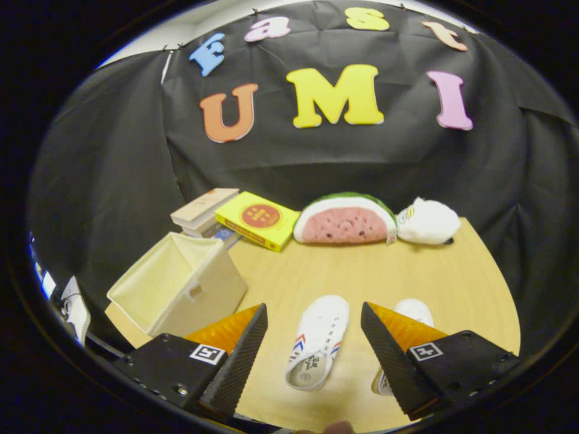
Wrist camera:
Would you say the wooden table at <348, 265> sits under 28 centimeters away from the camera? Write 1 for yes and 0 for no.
0
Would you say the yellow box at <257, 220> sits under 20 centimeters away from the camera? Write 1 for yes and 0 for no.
0
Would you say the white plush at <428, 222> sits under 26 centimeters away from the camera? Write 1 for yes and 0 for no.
0
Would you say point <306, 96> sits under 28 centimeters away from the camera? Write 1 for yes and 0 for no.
0
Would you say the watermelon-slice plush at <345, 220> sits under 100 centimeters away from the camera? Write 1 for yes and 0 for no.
1
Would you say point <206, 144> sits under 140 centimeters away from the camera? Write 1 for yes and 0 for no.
1
